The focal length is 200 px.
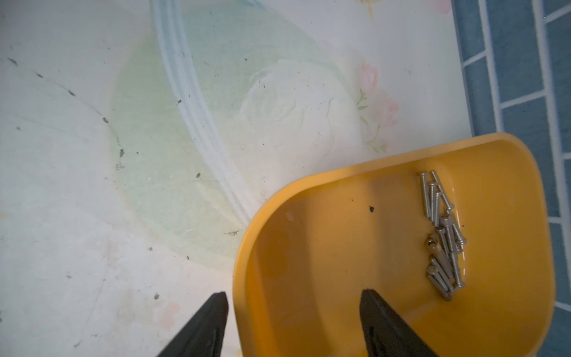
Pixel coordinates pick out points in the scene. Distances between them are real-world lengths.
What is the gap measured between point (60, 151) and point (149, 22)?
10.1cm

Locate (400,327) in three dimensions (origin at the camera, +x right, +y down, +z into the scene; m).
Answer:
(0.039, 0.046, 0.068)

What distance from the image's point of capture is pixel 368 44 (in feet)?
0.660

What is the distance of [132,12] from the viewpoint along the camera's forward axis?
0.140 meters

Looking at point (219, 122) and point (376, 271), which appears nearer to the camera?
point (219, 122)

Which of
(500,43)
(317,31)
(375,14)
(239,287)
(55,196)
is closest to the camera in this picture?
(239,287)

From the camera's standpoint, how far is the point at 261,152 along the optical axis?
0.164 metres

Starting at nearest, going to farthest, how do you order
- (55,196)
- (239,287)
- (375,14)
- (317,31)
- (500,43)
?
(239,287)
(55,196)
(317,31)
(375,14)
(500,43)

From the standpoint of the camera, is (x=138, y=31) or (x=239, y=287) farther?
(x=138, y=31)

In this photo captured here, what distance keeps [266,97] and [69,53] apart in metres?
0.129

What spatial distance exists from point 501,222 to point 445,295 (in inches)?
3.21

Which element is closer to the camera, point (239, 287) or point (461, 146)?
point (239, 287)

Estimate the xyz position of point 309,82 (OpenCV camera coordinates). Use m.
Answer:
(0.019, -0.085, 0.180)

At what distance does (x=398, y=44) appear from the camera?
21.3 cm

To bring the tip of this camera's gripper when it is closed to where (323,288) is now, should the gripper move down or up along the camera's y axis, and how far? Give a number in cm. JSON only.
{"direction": "down", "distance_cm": 3.2}

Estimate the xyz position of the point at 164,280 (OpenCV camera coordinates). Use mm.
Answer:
(-87, 63, 141)

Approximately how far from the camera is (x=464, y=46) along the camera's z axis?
0.254 metres

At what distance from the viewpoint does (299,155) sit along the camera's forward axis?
6.87 inches

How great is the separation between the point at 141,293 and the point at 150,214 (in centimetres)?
5.0

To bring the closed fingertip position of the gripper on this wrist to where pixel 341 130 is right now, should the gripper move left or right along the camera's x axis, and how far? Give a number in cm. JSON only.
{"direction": "right", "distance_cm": 5.0}

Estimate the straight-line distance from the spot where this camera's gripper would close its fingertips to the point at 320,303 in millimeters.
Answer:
91

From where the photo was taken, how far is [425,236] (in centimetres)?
20.4

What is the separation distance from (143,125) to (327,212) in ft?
0.501

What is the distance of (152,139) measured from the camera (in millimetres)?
141

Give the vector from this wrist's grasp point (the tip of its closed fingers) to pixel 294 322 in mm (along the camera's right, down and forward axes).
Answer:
(5, 55, 69)

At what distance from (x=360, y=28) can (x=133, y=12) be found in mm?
192

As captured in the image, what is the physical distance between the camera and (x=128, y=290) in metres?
0.134
